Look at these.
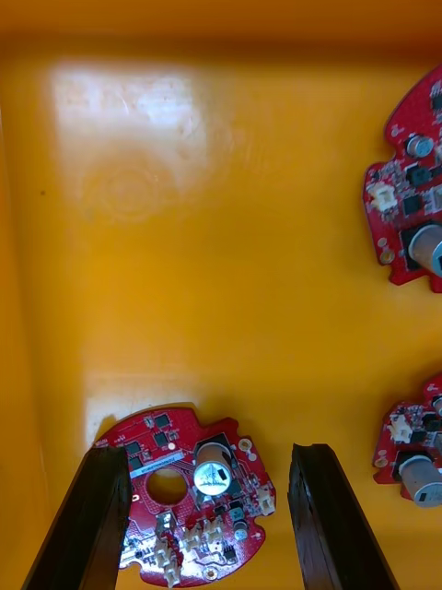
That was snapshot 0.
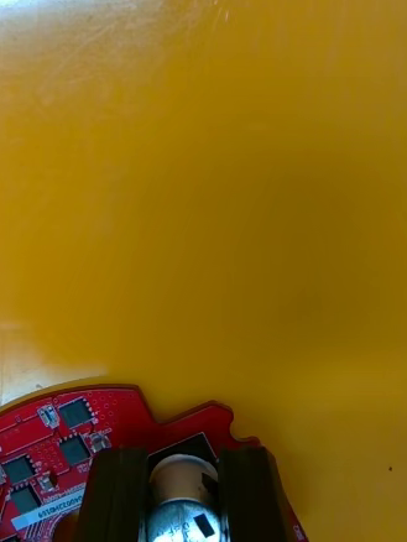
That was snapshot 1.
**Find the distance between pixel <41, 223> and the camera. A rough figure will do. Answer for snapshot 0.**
0.14 meters

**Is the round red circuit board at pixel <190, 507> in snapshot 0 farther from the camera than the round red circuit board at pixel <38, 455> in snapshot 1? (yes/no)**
yes

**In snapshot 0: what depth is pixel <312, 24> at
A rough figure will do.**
0.11 meters

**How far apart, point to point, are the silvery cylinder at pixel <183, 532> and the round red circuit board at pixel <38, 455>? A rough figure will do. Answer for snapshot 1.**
0.04 meters

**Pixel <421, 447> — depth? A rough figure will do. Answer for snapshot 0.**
0.16 meters

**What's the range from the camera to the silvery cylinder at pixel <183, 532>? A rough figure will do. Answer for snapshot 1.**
0.10 meters

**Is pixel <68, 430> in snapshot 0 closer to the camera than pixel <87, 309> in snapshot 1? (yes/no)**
no

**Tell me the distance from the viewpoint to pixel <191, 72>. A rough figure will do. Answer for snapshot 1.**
0.09 meters

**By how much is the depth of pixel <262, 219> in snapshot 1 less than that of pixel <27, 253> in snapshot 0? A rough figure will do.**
0.05 meters

